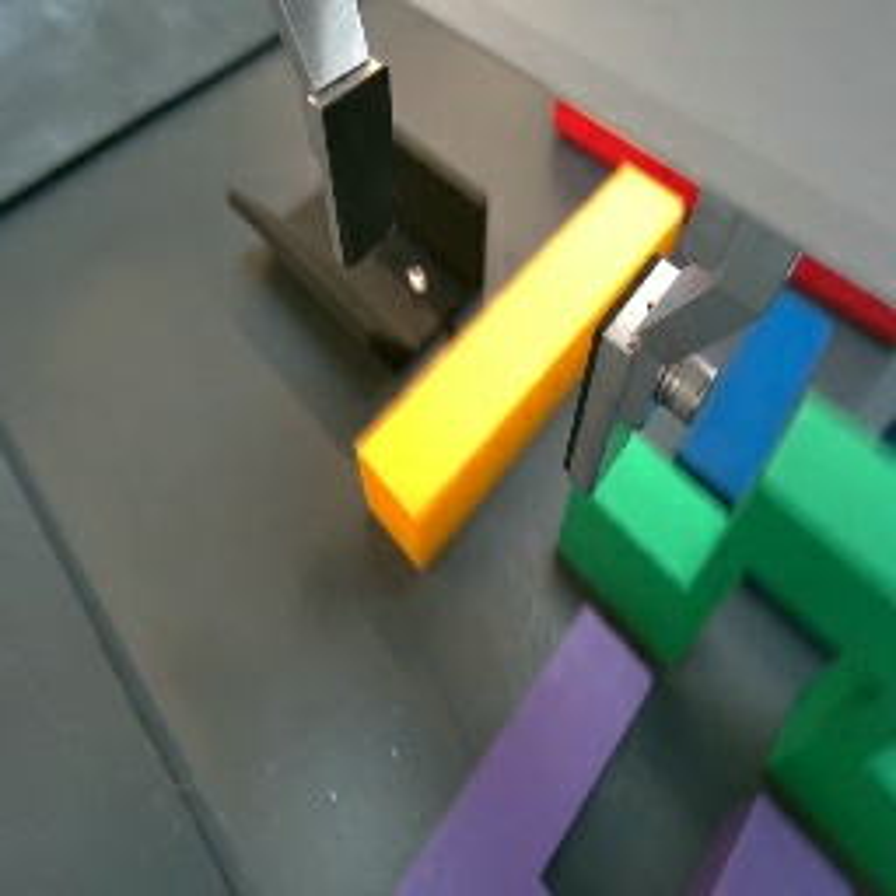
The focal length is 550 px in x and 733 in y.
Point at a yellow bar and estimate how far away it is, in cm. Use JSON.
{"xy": [428, 463], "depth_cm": 22.5}
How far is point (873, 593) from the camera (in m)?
0.136
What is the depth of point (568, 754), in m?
0.183
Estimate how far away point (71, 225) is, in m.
0.355
